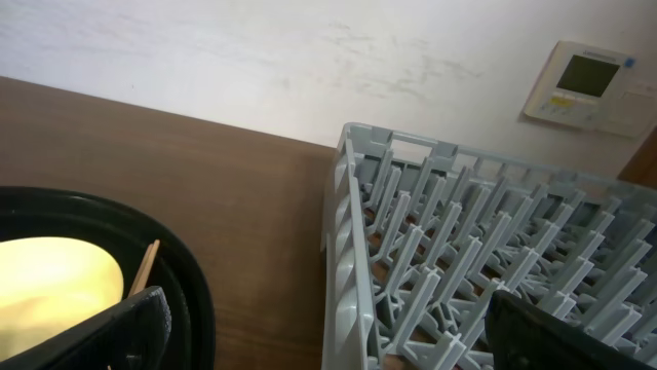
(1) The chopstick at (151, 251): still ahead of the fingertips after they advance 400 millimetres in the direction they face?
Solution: no
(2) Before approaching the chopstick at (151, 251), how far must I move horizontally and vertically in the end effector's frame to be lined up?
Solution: The gripper should go 6 inches left and 4 inches down.
